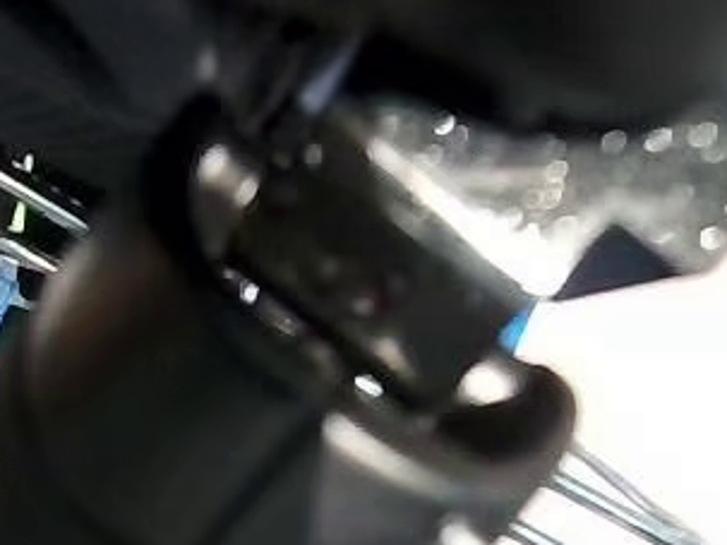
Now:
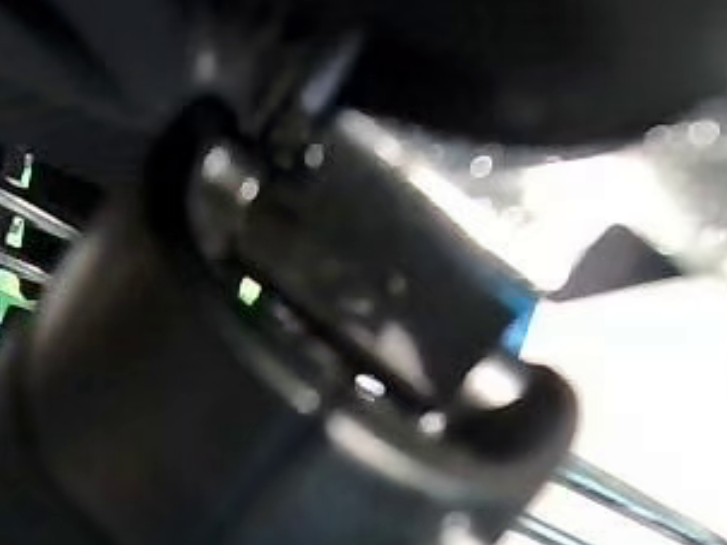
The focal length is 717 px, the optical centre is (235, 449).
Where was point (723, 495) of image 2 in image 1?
out of view
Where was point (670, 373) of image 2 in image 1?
[719, 301]
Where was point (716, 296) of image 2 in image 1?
out of view
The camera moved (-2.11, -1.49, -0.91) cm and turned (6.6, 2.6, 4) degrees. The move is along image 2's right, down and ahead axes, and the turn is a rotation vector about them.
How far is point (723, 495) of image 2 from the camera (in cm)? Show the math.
In image 1: out of view, so can't triangulate
Depth by eye ~ 91.5 cm
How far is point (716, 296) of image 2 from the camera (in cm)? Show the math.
In image 1: out of view, so can't triangulate
Depth by eye ~ 84.6 cm
